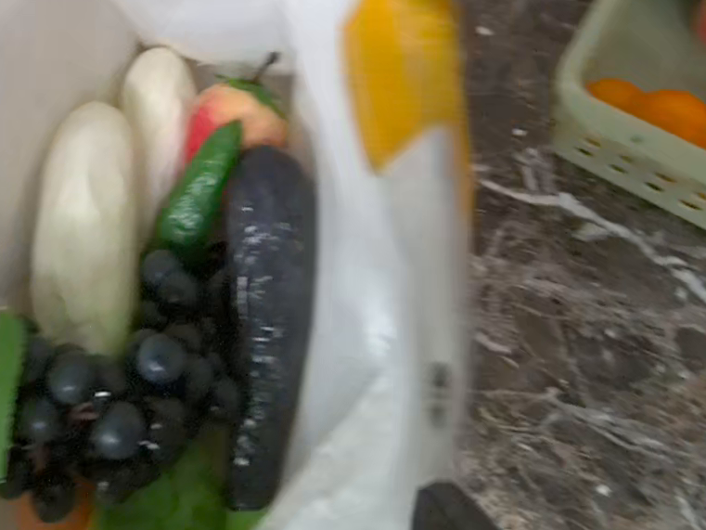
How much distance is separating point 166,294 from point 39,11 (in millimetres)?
128

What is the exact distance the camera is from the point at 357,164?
157 millimetres

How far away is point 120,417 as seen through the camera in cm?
21.9

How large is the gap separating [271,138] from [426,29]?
0.543 ft

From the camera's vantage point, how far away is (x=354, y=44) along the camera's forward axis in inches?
5.84

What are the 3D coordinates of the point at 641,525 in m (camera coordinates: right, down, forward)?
(0.113, 0.099, 0.322)

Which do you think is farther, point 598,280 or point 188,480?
point 598,280

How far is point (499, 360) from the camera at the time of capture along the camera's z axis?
1.097 ft

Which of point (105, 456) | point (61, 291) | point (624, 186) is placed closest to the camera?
point (105, 456)

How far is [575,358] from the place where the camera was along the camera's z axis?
332 millimetres

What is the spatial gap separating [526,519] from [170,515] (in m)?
0.162

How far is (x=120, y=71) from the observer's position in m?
0.303

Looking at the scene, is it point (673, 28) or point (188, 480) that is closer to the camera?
point (188, 480)

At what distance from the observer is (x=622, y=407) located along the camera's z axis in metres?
0.328

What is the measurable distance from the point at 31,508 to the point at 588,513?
0.238 m

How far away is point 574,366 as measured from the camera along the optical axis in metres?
0.332

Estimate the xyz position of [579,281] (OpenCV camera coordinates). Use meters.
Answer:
(0.100, 0.004, 0.336)

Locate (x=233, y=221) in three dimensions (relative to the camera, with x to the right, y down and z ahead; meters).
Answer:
(-0.055, -0.018, 0.281)

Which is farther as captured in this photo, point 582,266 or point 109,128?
point 582,266

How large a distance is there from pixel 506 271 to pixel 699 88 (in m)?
0.120

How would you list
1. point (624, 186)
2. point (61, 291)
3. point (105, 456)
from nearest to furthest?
point (105, 456) < point (61, 291) < point (624, 186)

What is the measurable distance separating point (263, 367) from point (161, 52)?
15.9cm

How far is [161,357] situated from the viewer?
0.238 meters
